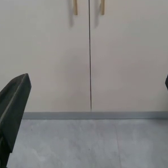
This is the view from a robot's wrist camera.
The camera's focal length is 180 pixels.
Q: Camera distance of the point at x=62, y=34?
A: From the lens, the point at x=62, y=34 is about 0.605 metres away.
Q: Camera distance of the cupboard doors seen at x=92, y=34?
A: From the lens, the cupboard doors seen at x=92, y=34 is about 0.599 metres away.
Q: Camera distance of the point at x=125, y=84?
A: From the lens, the point at x=125, y=84 is about 0.726 metres away.
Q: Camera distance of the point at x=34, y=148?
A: From the lens, the point at x=34, y=148 is about 0.821 metres away.
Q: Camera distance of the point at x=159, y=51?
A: From the lens, the point at x=159, y=51 is about 0.627 metres away.
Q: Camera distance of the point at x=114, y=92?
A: From the lens, the point at x=114, y=92 is about 0.753 metres away.
